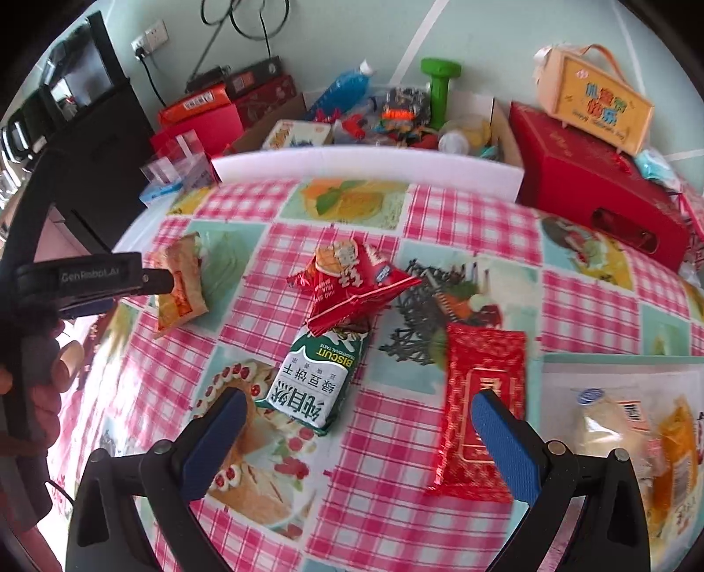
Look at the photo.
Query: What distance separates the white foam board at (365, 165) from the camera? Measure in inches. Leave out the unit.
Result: 10.5
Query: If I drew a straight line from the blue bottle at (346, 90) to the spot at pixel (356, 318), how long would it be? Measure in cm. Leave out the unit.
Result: 45.4
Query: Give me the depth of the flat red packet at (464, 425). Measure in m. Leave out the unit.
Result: 0.143
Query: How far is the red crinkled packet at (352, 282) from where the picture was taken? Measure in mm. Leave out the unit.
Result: 160
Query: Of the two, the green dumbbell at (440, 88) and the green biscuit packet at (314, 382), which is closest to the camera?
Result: green biscuit packet
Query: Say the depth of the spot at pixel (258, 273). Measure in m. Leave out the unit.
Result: 0.227
